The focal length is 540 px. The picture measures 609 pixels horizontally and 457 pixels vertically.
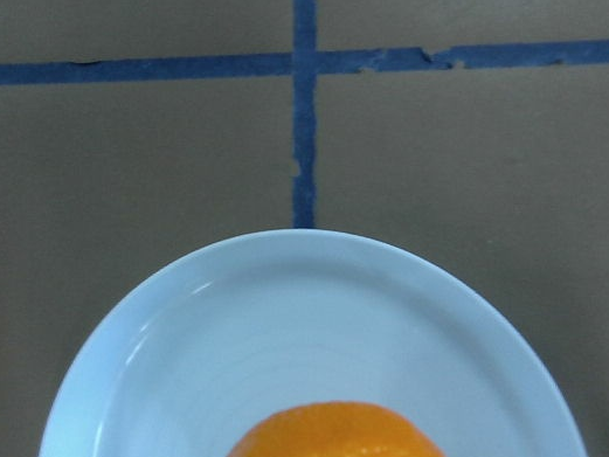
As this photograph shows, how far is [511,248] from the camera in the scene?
0.208 m

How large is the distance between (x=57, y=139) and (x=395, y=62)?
5.81 inches

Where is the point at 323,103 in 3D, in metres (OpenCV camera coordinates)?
(0.008, -0.051, 0.222)

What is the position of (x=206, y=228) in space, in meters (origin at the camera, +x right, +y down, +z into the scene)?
(-0.040, 0.000, 0.220)

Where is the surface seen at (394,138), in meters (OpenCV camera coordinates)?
(0.036, -0.036, 0.217)

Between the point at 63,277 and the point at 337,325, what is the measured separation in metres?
0.116

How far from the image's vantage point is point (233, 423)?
207mm

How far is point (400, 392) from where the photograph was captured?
20.2 centimetres

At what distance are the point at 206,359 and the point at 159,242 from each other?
0.051 metres

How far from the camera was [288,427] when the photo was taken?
164mm

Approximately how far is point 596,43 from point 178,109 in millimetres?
170

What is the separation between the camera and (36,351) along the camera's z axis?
221mm

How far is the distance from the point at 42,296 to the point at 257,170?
105 millimetres

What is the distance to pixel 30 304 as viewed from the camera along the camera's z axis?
0.224m

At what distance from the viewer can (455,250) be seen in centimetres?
20.9

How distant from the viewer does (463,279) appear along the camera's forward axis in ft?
0.682

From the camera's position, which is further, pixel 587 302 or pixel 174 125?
pixel 174 125

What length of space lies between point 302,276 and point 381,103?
7.7 cm

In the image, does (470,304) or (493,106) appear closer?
(470,304)

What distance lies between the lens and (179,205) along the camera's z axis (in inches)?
8.76
